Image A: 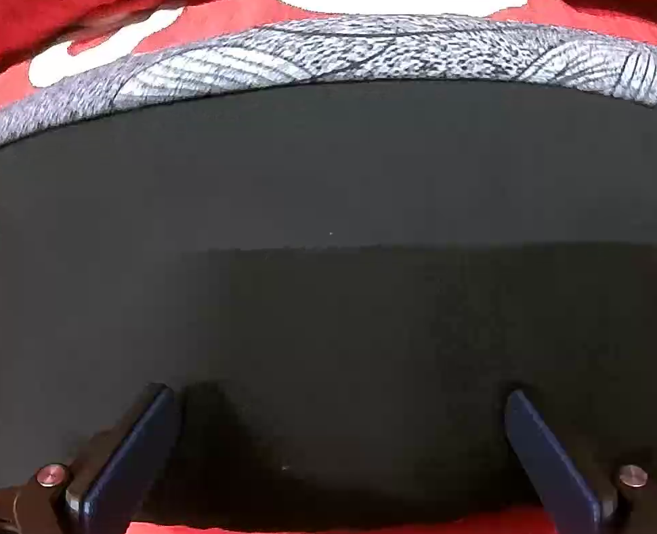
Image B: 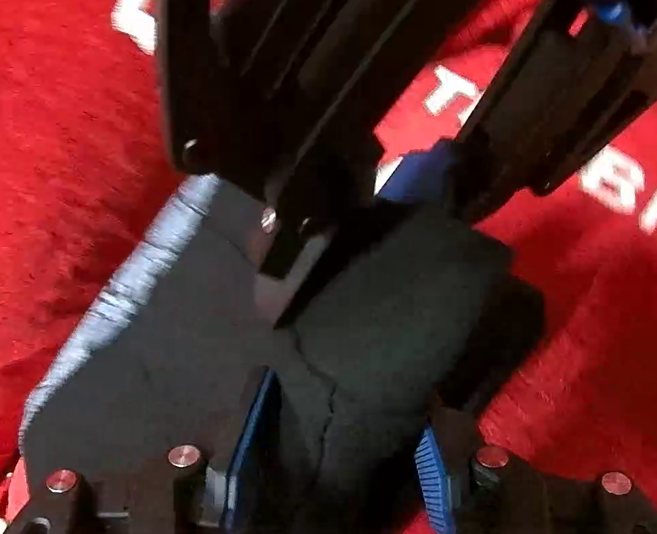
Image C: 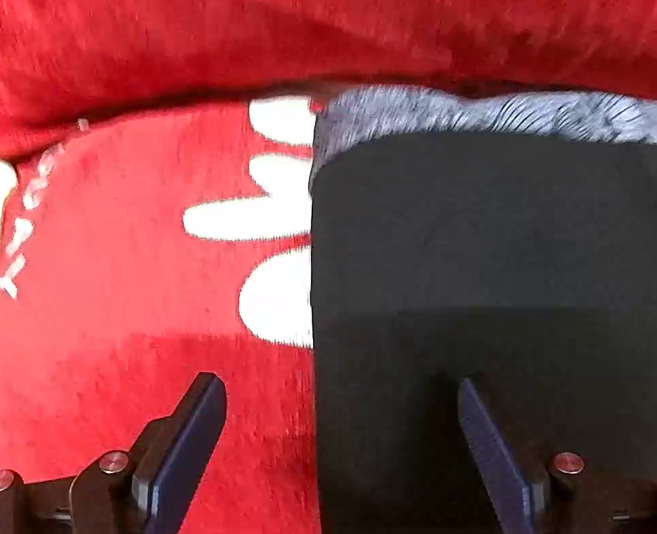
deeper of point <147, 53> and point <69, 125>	Point <69, 125>
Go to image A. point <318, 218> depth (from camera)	13.1 centimeters
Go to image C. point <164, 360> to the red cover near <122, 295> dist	5.1 centimeters
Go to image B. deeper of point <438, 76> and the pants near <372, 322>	Point <438, 76>
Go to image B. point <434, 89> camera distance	24.9 centimeters
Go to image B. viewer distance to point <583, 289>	14.9 centimeters
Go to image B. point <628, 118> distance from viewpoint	8.1 centimeters
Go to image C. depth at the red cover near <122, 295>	22.8 centimeters
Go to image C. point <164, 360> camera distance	21.1 centimeters
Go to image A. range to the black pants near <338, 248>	12.7 centimeters
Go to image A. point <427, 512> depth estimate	10.2 centimeters
